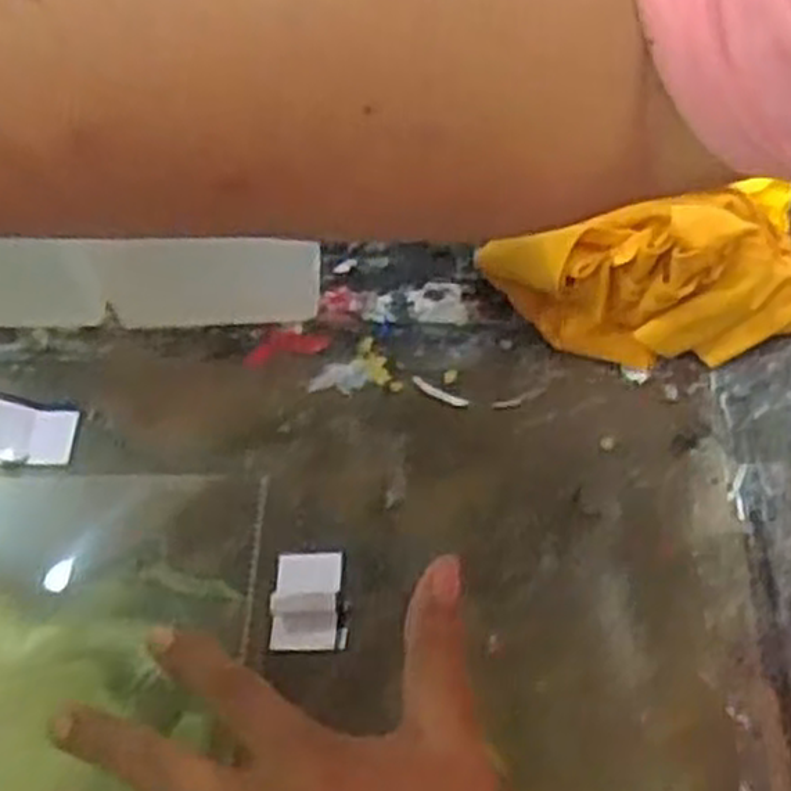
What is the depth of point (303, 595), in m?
0.425
